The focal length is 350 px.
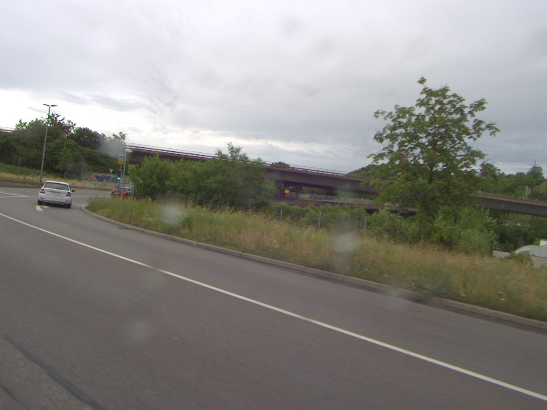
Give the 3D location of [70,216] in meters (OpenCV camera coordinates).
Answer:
(-9.09, 0.51, 15.91)

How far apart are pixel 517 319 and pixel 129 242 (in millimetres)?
9721

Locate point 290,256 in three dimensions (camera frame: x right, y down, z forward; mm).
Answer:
(518, 1473, 10340)

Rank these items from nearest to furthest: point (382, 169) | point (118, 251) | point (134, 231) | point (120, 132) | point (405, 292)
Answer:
point (405, 292), point (118, 251), point (382, 169), point (134, 231), point (120, 132)

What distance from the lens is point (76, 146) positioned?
208 ft

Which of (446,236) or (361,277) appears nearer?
(361,277)

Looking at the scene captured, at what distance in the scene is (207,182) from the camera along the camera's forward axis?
24011mm

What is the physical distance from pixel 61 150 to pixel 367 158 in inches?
2473

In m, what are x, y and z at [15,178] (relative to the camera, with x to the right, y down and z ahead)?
(-30.32, -2.93, 41.93)

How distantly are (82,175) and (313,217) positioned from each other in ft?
183

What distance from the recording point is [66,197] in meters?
20.6

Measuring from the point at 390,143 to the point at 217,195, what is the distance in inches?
528

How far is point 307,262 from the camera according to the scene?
984cm

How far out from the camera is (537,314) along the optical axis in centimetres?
672

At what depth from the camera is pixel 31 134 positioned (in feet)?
199

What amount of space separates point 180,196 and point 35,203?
399 inches

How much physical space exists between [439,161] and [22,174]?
58.9 metres

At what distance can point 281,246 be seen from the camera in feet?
36.1

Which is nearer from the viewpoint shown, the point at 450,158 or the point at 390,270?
the point at 390,270

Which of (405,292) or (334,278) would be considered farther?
(334,278)

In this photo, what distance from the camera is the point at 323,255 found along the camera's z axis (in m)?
10.5

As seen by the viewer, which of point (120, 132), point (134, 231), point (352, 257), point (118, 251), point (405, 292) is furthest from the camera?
point (120, 132)

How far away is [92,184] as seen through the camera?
2199 inches
